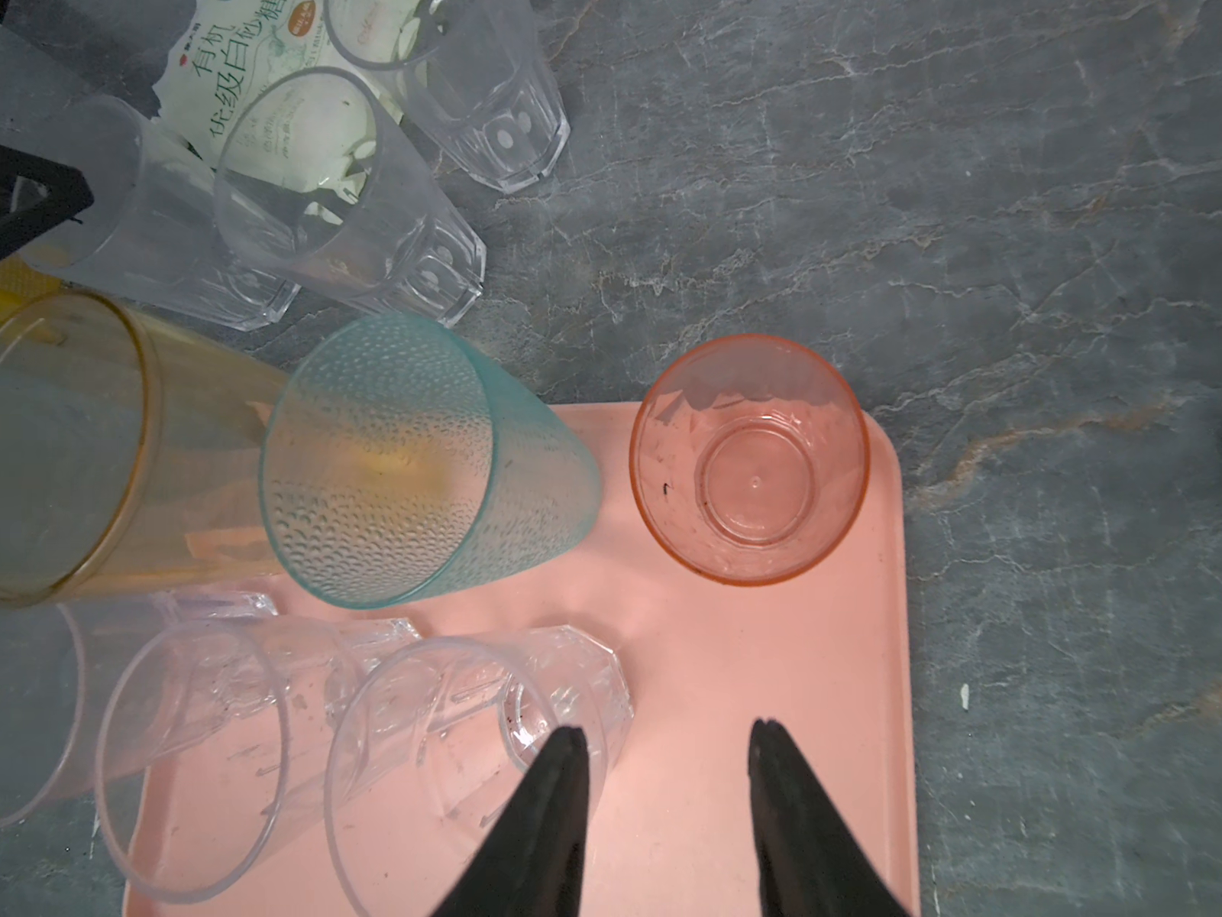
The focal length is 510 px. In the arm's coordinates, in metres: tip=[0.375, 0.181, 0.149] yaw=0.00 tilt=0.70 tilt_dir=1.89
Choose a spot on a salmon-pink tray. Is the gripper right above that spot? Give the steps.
Salmon-pink tray: pixel (796, 651)
Going straight down, the gripper lands at: (737, 639)
Error right in the image ~ 0.024 m
Error up in the image ~ -0.005 m
Image right, in the arm's axes = (cos(yaw), sin(yaw)) = (cos(0.00), sin(0.00)) = (1.000, 0.000)
Image up, in the arm's axes = (-sin(yaw), cos(yaw)) = (0.000, 1.000)
Move = error right * image right + error up * image up = 0.024 * (1.000, 0.000) + (-0.005) * (0.000, 1.000) = (0.024, -0.005) m
Target = tip + move = (0.375, 0.181) + (0.024, -0.005) = (0.399, 0.176) m
Distance to move = sqrt(0.024**2 + (-0.005)**2) = 0.025 m
Lined up (within 0.02 m)? 0.025 >= 0.02, so no
